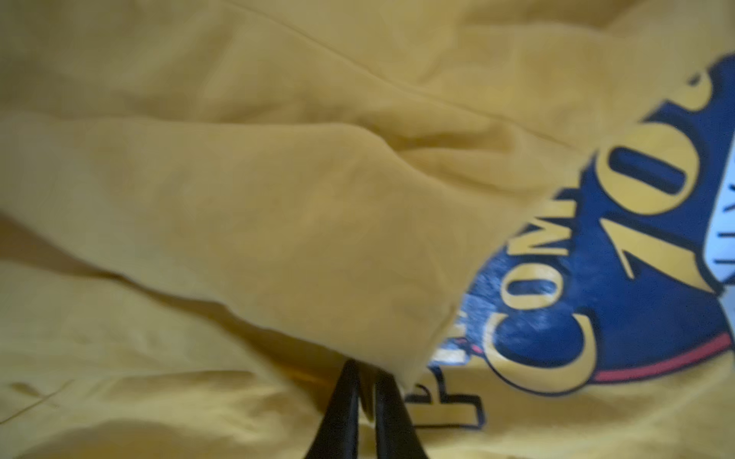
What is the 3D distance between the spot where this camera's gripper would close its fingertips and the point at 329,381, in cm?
1.5

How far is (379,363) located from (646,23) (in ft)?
0.395

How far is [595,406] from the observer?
0.322ft

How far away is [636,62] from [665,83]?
11 millimetres

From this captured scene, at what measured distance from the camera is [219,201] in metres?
0.079

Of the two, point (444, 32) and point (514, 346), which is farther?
point (514, 346)

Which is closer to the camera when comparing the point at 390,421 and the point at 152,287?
the point at 390,421

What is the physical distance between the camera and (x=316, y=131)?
3.03 inches

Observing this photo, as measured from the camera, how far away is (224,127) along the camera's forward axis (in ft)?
0.256

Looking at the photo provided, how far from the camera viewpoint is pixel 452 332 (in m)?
0.096

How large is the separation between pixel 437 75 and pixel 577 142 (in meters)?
0.048

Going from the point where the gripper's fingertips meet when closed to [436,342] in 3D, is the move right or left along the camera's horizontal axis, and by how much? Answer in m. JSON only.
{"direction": "right", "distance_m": 0.026}

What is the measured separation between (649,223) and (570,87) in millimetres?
51

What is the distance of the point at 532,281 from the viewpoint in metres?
0.091

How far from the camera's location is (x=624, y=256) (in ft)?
0.287

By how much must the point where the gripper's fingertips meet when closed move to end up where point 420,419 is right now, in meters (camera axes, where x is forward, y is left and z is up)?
(0.009, -0.023, -0.021)

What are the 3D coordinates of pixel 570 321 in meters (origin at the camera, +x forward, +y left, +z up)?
(0.093, -0.075, -0.032)

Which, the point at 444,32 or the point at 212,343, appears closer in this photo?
the point at 444,32

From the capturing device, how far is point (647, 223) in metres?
0.085

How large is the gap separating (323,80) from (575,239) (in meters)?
0.095

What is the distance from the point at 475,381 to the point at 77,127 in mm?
156

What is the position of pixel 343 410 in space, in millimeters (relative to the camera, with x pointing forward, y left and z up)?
(70, 6, -46)

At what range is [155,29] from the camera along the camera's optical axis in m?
0.072

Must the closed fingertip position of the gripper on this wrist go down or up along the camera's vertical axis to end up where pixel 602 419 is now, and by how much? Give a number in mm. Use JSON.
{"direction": "down", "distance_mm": 18}

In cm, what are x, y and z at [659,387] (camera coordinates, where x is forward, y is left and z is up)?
(9.6, -11.0, -5.6)
